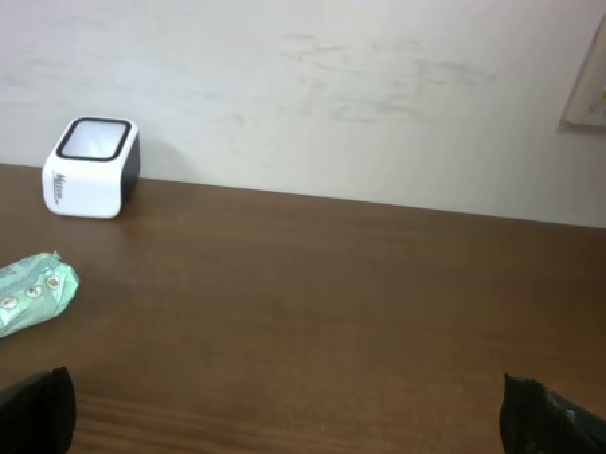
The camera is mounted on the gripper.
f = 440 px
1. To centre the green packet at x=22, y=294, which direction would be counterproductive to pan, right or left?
right
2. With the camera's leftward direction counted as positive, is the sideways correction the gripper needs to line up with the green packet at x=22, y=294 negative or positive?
positive
